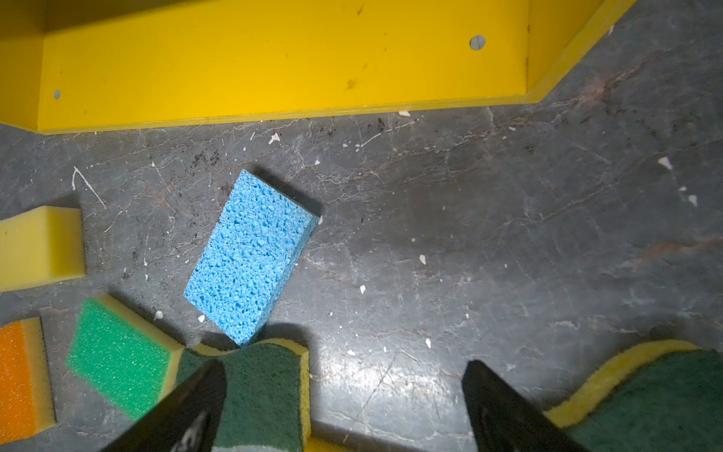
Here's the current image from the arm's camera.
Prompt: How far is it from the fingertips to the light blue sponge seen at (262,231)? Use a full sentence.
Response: Right now, the light blue sponge seen at (262,231) is 14.1 cm from the gripper tips.

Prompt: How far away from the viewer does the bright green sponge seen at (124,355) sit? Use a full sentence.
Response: The bright green sponge seen at (124,355) sits 23.4 cm from the camera.

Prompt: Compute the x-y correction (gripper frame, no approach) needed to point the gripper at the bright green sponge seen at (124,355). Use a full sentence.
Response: In the gripper's frame, pointing the fingers straight at the bright green sponge seen at (124,355) calls for a shift of 20.2 cm to the left and 11.8 cm down.

